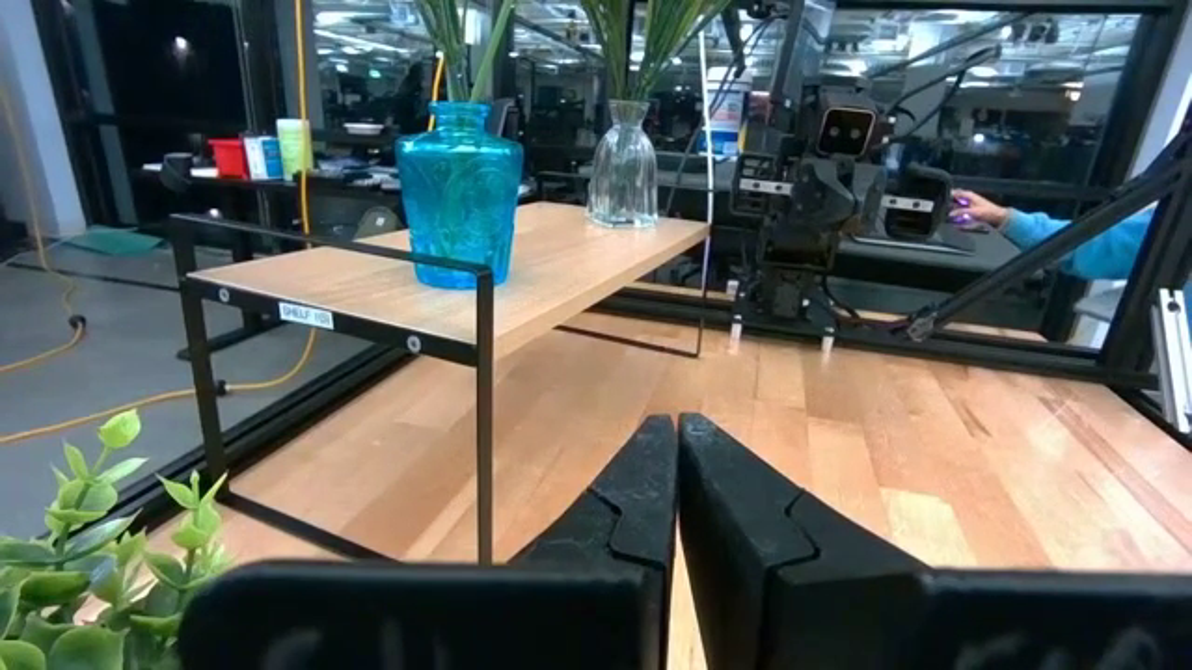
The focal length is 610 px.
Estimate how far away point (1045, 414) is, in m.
0.589
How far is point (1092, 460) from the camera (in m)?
0.505
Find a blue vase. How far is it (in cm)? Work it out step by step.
Location: (457, 160)
Opposite edges: (401, 182), (516, 197)
Apparent span = √((516 - 401)² + (197 - 182)²) = 116 px
Actual span ≈ 6.2 cm
Depth = focal length · actual span / apparent span = 610 · 6.2 / 116 = 32.6 cm
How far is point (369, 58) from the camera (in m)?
3.463
